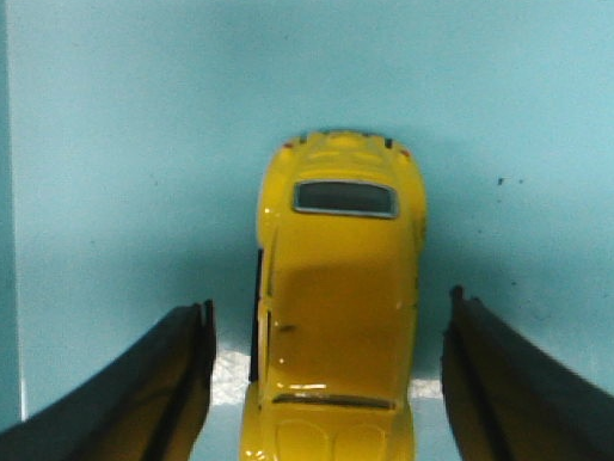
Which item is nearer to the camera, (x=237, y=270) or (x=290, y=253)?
(x=290, y=253)

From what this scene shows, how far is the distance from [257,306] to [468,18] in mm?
108

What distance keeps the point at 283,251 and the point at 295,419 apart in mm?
40

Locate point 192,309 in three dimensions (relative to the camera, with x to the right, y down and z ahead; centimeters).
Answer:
(-2.2, 1.5, 11.4)

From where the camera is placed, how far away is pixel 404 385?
0.469ft

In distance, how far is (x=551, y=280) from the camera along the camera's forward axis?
0.577 ft

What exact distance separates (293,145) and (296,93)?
2.4cm

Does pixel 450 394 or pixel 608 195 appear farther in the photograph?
pixel 608 195

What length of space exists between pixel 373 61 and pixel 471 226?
59 mm

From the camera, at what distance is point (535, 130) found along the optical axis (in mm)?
176

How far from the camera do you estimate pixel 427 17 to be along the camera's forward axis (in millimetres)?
178

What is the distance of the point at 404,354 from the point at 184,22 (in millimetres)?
121

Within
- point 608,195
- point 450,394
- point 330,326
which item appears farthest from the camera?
point 608,195

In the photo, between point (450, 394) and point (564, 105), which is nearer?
point (450, 394)

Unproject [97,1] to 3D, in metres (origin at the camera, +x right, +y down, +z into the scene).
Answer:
(-0.067, -0.073, 0.188)

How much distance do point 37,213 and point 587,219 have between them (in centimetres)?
16.9

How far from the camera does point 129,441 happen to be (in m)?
0.083

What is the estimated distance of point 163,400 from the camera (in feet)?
0.311

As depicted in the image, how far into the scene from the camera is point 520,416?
8.9cm

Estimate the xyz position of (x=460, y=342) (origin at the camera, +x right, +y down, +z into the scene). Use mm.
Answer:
(29, 21, 113)

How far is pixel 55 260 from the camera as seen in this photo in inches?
7.42

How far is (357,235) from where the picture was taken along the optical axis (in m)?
0.144

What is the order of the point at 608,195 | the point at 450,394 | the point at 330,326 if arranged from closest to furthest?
1. the point at 450,394
2. the point at 330,326
3. the point at 608,195
